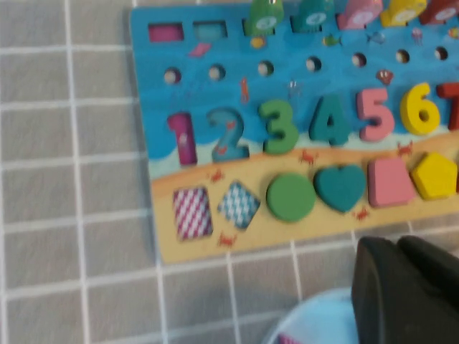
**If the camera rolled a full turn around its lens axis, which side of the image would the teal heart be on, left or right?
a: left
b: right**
b

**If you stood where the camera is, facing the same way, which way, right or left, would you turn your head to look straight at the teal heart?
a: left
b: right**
b

